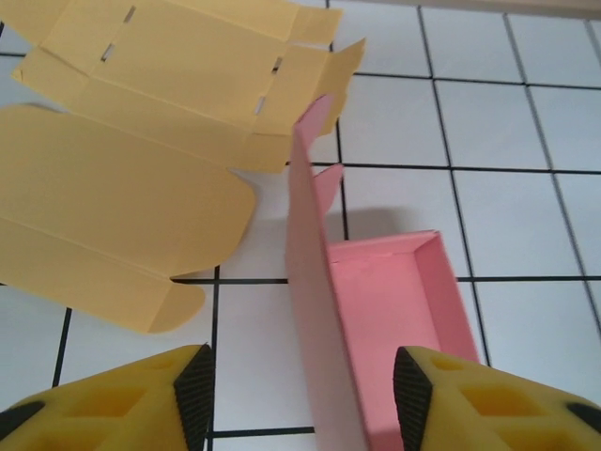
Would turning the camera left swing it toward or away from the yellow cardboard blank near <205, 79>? toward
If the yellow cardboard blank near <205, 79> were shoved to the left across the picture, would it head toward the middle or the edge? the edge
